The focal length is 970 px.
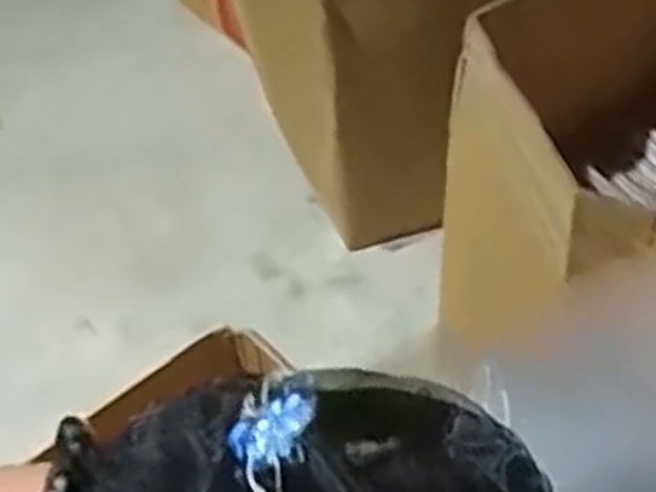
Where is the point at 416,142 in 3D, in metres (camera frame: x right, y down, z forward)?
(0.131, -0.152, 1.399)

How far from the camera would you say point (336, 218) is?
4.894 feet

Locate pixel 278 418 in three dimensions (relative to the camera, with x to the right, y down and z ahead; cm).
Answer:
(-1.2, 4.6, 26.8)

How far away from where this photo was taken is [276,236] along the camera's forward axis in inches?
60.86

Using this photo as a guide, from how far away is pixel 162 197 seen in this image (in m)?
1.539

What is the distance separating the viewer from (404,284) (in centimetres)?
151.7

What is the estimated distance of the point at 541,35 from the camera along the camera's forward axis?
0.985 meters

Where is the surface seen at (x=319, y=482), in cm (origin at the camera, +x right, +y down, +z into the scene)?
(-0.1, 6.1, 25.4)

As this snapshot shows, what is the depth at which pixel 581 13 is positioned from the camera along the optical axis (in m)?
1.011

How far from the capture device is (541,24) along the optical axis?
98.1 centimetres

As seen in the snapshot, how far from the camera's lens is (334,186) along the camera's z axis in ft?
4.789

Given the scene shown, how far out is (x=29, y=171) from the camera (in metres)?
1.587
